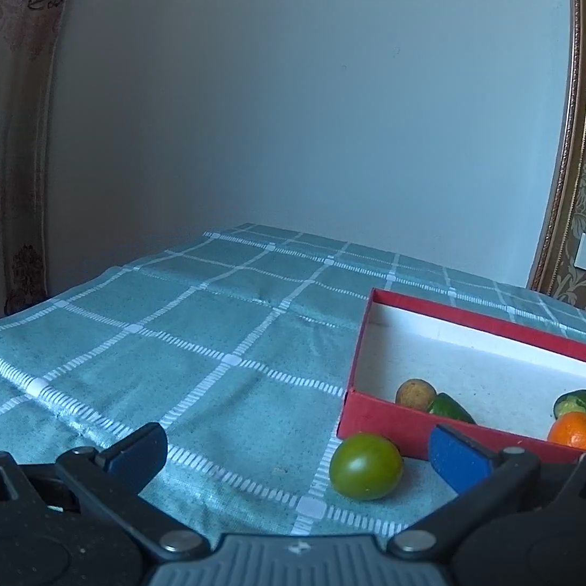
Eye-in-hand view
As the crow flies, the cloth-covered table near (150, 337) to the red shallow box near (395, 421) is 195 mm.
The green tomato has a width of 35 mm.
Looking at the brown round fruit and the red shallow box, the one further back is the brown round fruit.
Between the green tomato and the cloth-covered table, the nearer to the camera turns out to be the green tomato.
